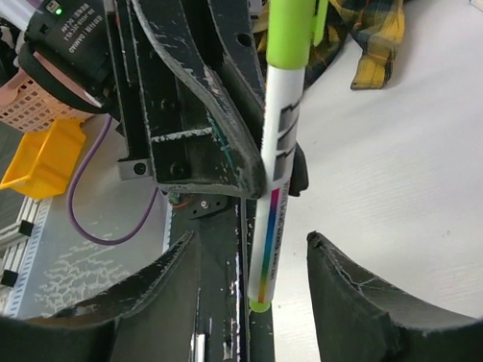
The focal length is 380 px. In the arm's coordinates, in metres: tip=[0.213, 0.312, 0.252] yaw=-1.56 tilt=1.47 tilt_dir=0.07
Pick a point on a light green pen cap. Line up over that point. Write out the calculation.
Light green pen cap: pixel (293, 21)
Where the gripper would land: (390, 341)
Gap right in the picture ≈ 0.049 m (as if seen from straight overhead; perspective puts the point's pixel left of the landing spot)
Gap up in the picture ≈ 0.017 m
Picture right, in the arm's axes = (cos(yaw), sin(yaw)) = (cos(-1.56), sin(-1.56)) = (0.011, -1.000)
Picture up, in the arm's axes = (-sin(yaw), cos(yaw)) = (1.000, 0.011)
Move = gap right × picture right + gap up × picture up = 0.049 × (0.011, -1.000) + 0.017 × (1.000, 0.011) = (0.018, -0.049) m
New position = tip + move = (0.213, 0.312) + (0.018, -0.049) = (0.231, 0.263) m
Distance to move = √(0.018² + (-0.049)²) = 0.052 m
Lined up before moving (within 0.02 m)? 0.052 ≥ 0.02, so no
